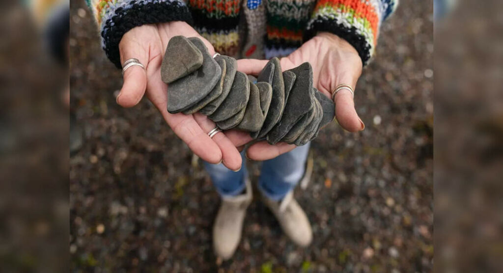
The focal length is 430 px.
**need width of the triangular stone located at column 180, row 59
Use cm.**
Around 5.2 centimeters, I'd say.

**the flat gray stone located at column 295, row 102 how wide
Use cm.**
Probably around 4.6 centimeters.

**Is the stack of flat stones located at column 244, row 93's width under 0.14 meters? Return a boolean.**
True

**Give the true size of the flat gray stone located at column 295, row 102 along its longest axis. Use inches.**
Roughly 3.8 inches at its longest.

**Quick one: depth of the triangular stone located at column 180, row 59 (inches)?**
Around 18.3 inches.

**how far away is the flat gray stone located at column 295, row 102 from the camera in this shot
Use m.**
Maybe 0.471 meters.

